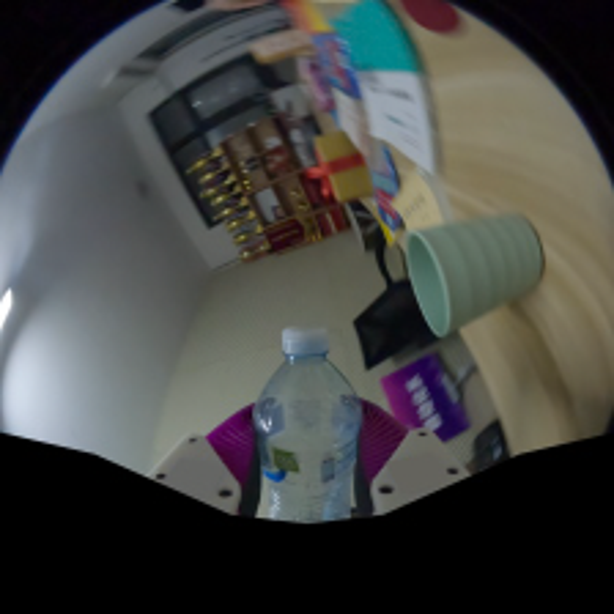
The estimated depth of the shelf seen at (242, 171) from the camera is 265 cm.
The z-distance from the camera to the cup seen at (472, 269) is 12 cm.
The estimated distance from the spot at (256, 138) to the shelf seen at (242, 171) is 48 cm.
